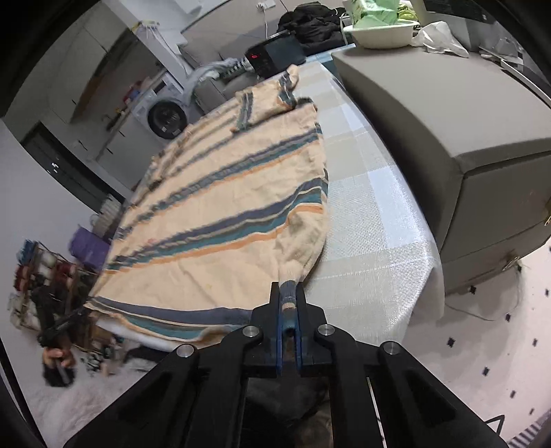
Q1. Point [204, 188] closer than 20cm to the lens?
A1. no

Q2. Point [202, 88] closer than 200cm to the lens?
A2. yes

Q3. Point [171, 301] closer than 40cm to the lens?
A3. yes

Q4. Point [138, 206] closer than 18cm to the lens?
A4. no

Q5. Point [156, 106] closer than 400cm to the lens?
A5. yes

